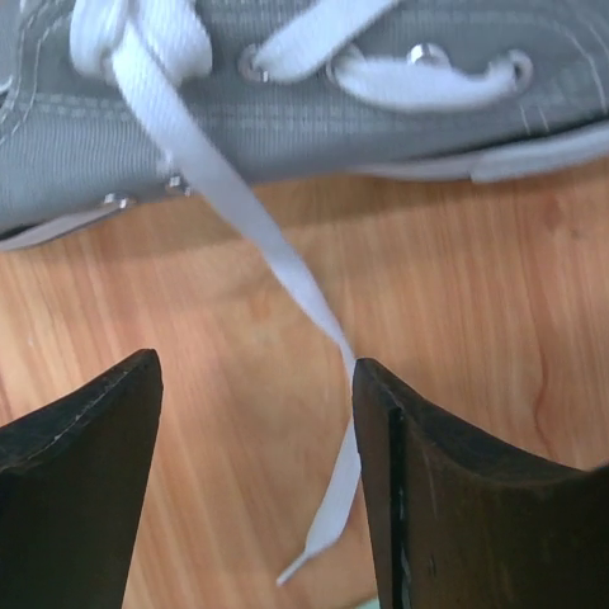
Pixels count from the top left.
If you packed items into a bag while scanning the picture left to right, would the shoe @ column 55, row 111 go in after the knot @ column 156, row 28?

No.

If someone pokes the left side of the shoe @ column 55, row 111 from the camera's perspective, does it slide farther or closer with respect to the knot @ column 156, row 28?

Closer.

